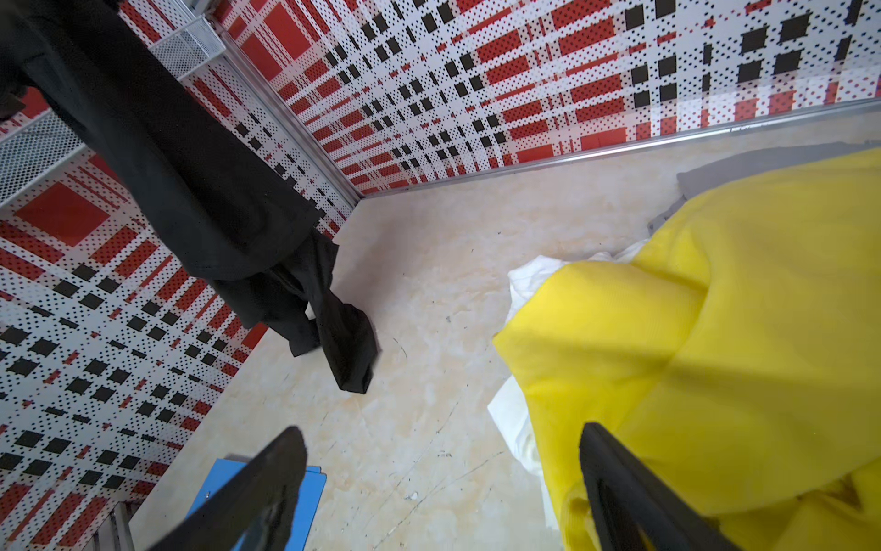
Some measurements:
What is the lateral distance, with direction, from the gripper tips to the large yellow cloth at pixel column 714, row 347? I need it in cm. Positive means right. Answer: 11.9
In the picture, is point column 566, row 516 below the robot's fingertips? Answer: yes
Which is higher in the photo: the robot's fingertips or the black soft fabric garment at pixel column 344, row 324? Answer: the black soft fabric garment at pixel column 344, row 324
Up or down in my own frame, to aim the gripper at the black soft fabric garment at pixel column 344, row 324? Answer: down
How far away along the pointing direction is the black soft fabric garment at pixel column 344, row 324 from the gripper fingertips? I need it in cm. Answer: 30.4
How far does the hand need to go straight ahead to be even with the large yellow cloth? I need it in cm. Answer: 4.3
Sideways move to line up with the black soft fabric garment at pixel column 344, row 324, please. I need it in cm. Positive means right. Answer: -14.3
